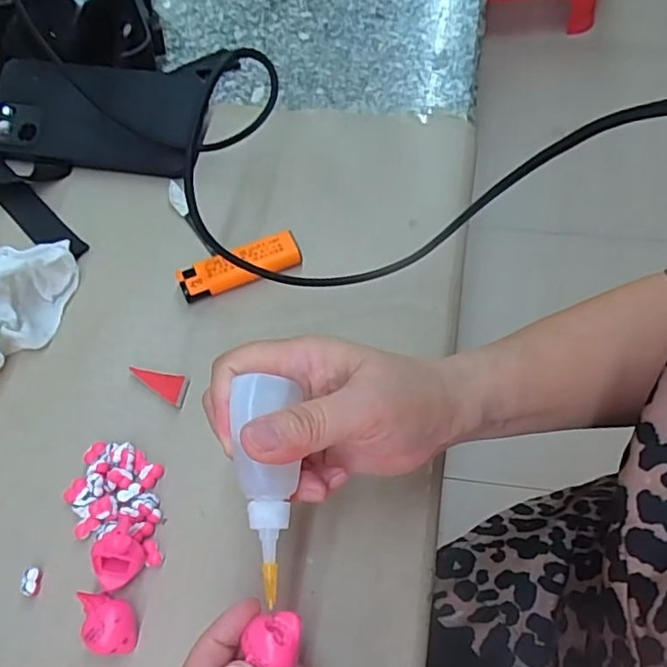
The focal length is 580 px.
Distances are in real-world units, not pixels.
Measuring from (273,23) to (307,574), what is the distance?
1.561 feet

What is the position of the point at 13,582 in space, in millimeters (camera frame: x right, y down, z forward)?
(-171, 134, 291)

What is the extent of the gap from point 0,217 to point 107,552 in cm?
28.5

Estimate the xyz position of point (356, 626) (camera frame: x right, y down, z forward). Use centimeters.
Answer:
(1.1, 14.6, 27.1)

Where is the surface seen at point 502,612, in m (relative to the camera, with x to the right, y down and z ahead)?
(0.110, 0.182, 0.354)

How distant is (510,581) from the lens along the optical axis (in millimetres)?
369

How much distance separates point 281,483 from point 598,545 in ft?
0.786

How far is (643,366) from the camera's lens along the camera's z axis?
304 millimetres

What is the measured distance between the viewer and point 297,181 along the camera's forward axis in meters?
0.445

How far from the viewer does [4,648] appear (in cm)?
27.4

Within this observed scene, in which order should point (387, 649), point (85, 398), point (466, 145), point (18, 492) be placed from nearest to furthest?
point (387, 649), point (18, 492), point (85, 398), point (466, 145)

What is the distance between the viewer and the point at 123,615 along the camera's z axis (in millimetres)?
266

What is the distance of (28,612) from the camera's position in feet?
0.928

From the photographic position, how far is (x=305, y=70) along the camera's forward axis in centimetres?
51.7

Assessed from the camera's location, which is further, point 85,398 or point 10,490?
point 85,398

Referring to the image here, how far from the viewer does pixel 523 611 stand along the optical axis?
35.3 cm

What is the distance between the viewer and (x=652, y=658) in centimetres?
20.8

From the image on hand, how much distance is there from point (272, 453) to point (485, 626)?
0.745 feet

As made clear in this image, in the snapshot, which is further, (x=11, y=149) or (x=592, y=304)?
(x=11, y=149)

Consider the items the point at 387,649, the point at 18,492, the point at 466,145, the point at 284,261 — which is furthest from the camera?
the point at 466,145

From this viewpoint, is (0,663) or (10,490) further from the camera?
(10,490)

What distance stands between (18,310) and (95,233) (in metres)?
0.082

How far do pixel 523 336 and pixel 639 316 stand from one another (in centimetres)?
6.4
